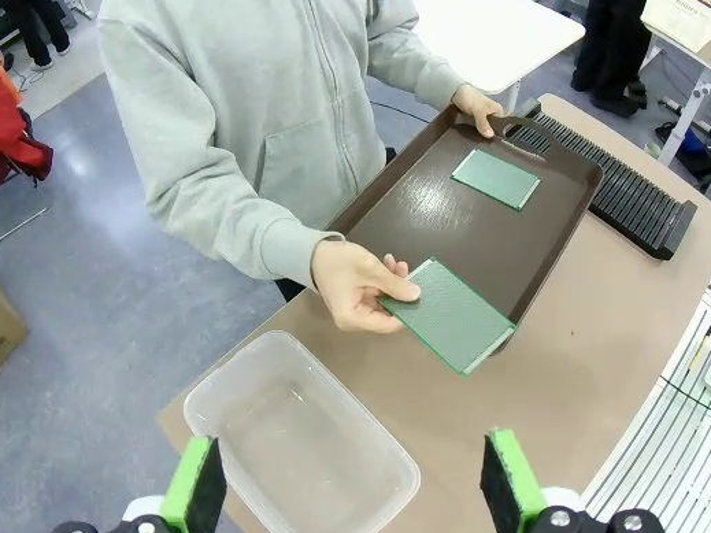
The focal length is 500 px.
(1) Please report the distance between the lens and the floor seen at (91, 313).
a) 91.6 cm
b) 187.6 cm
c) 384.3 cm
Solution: b) 187.6 cm
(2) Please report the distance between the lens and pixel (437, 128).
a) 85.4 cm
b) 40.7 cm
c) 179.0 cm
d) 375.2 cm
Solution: a) 85.4 cm
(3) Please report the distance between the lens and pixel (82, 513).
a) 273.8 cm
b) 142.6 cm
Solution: b) 142.6 cm
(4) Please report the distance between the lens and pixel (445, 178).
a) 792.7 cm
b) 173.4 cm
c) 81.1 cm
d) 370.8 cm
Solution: c) 81.1 cm
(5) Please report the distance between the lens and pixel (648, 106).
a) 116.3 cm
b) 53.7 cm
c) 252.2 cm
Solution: c) 252.2 cm
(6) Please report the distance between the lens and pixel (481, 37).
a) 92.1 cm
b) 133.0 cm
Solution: b) 133.0 cm
